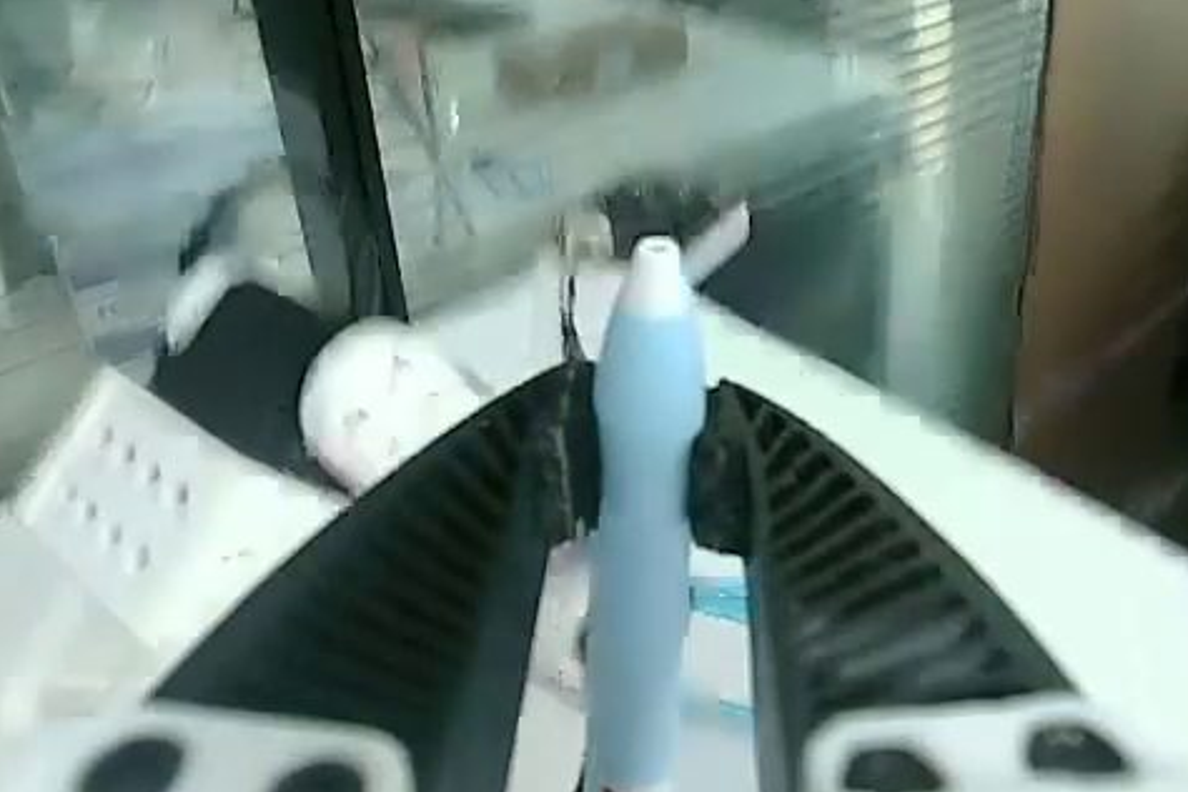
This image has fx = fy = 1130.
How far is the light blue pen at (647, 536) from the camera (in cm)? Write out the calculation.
Actual span ≈ 1.1 cm
Edge pixels: (594, 535), (689, 538)
Apparent span = sqrt((689 - 594)^2 + (538 - 535)^2) = 95 px
Distance from the camera = focal length * actual span / apparent span = 1130 * 1.1 / 95 = 13.1 cm
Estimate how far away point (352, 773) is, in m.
0.073
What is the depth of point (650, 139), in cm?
99.7
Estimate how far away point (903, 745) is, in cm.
7.6
